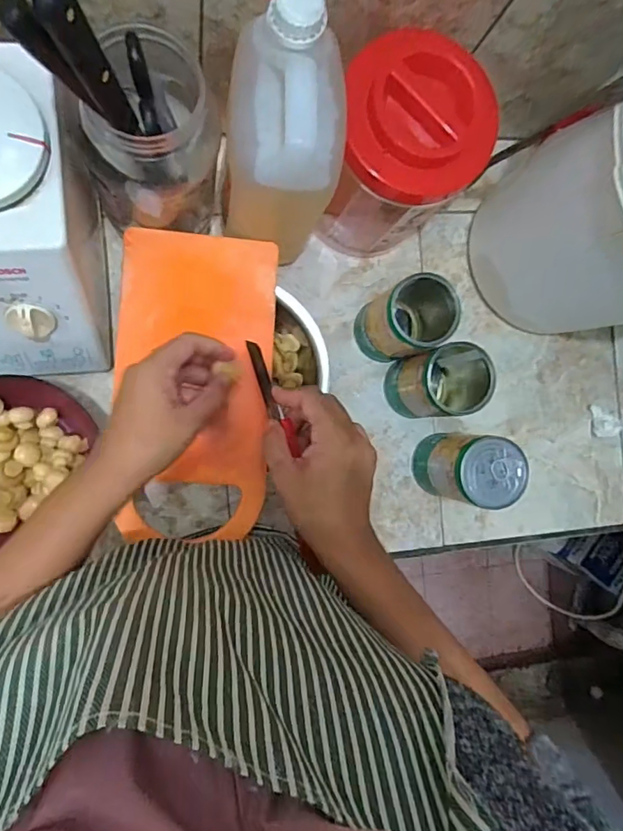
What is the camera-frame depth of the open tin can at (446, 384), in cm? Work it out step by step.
Edge pixels: (383, 384), (495, 379)
Physical span parallel to the image plane ≈ 12.1 cm
Apparent span = √((495 − 383)² + (384 − 379)²) = 112 px
Focal length ≈ 510 px
Distance = focal length × physical span / apparent span = 510 × 12.1 / 112 = 55.1 cm
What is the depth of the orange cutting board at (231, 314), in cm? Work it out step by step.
Edge pixels: (223, 237), (205, 539)
Physical span parallel to the image plane ≈ 28.0 cm
Apparent span = √((223 − 205)² + (539 − 237)²) = 303 px
Distance = focal length × physical span / apparent span = 510 × 28.0 / 303 = 47.1 cm
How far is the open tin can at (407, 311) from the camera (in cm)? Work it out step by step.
Edge pixels: (357, 344), (456, 294)
Physical span parallel to the image plane ≈ 11.9 cm
Apparent span = √((456 − 357)² + (344 − 294)²) = 111 px
Distance = focal length × physical span / apparent span = 510 × 11.9 / 111 = 54.7 cm
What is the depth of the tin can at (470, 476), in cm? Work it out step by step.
Edge pixels: (411, 464), (529, 477)
Physical span parallel to the image plane ≈ 12.8 cm
Apparent span = √((529 − 411)² + (477 − 464)²) = 119 px
Distance = focal length × physical span / apparent span = 510 × 12.8 / 119 = 54.9 cm
